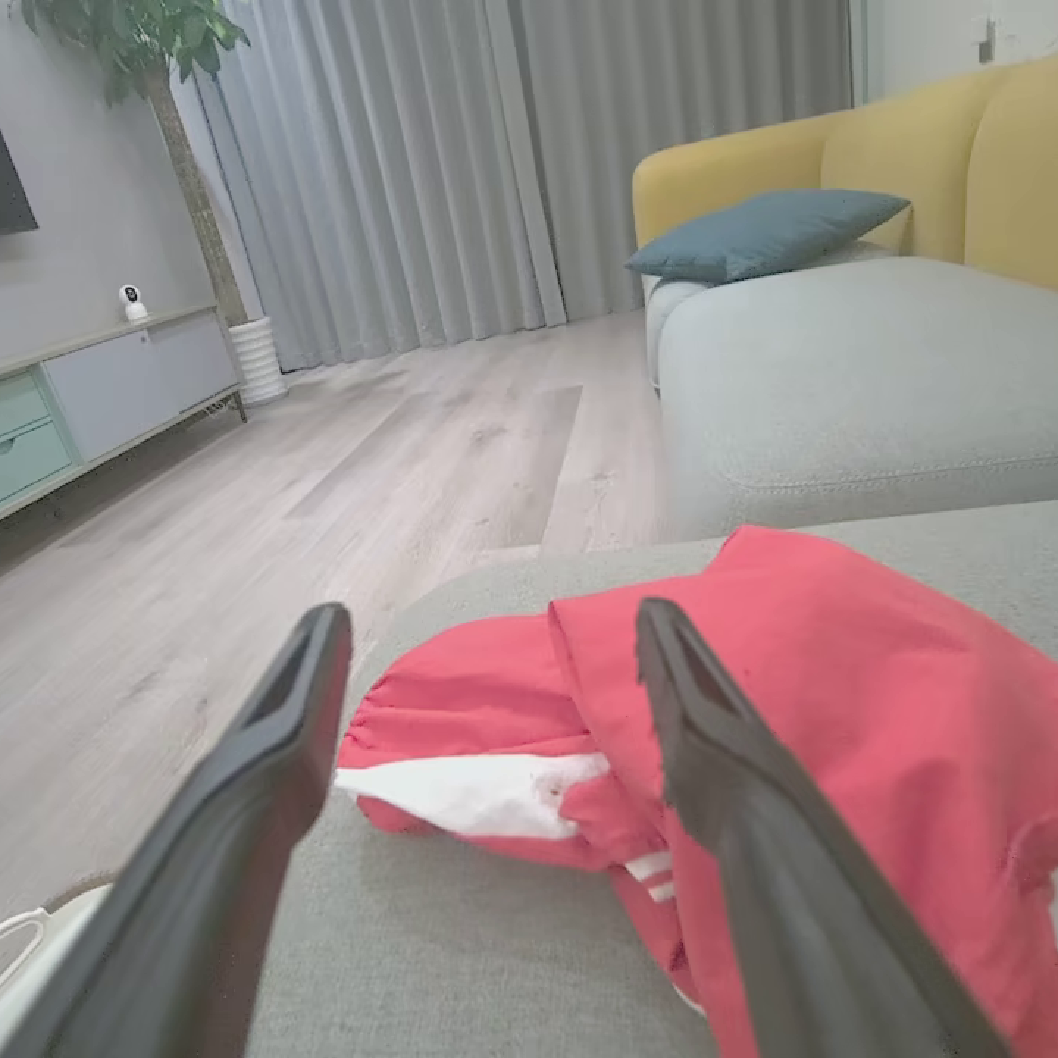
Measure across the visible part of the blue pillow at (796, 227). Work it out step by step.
True span ≈ 63.3 cm
Endpoints: (628, 261), (905, 206)
Span in the image = √((905 − 628)² + (261 − 206)²) = 282 px
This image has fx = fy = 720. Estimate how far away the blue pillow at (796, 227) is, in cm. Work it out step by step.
Distance from the camera = focal length × true span ÷ span in the image = 720 × 63.3 ÷ 282 = 161.6 cm
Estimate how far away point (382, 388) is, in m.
3.114
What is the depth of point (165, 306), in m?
3.142
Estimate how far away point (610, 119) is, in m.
3.295
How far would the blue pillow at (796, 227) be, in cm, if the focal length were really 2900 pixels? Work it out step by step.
Distance from the camera = focal length × true span ÷ span in the image = 2900 × 63.3 ÷ 282 = 651.0 cm
